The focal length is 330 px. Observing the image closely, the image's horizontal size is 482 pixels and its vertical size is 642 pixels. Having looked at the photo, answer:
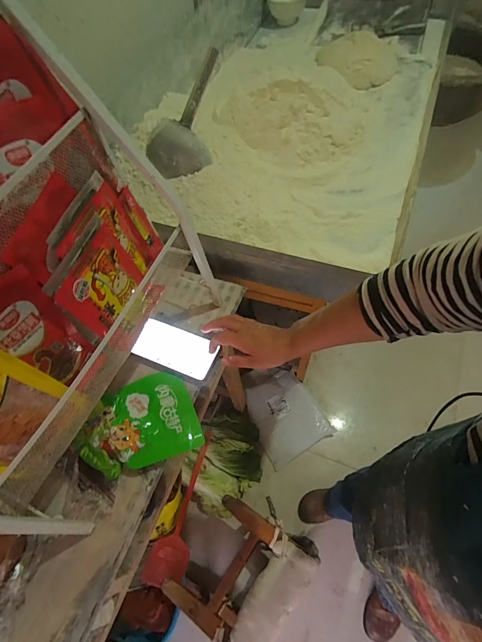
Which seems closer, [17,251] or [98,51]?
[17,251]

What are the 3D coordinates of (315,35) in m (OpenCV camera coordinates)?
(0.260, -0.983, 1.211)

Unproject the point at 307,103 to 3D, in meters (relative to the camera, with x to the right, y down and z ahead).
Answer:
(0.161, -0.517, 0.826)

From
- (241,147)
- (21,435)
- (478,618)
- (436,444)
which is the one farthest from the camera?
(241,147)

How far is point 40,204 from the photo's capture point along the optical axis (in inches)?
13.74

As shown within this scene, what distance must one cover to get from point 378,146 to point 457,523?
0.899 meters

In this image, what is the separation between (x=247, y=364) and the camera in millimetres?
504

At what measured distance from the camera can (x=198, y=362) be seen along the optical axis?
0.549 metres

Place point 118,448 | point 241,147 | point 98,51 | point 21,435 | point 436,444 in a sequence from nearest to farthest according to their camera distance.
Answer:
1. point 21,435
2. point 436,444
3. point 118,448
4. point 98,51
5. point 241,147

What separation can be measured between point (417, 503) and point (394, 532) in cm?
10.0

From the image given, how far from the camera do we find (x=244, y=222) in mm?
689

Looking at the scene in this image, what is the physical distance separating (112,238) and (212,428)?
2.698 feet

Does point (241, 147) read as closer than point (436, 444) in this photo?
No

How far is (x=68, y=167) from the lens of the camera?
1.249 ft

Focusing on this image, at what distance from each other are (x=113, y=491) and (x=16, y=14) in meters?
0.542

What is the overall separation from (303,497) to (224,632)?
1.467ft

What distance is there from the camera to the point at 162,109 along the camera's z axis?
0.769 m

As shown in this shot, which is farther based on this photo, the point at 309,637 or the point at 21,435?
the point at 309,637

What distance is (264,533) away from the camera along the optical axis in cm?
88.0

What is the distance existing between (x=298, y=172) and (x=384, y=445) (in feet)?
3.228

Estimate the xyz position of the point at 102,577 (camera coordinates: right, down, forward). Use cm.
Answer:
(-18.5, 34.4, 42.0)

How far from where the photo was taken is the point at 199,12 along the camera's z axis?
0.854m

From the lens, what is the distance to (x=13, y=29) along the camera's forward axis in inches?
12.89
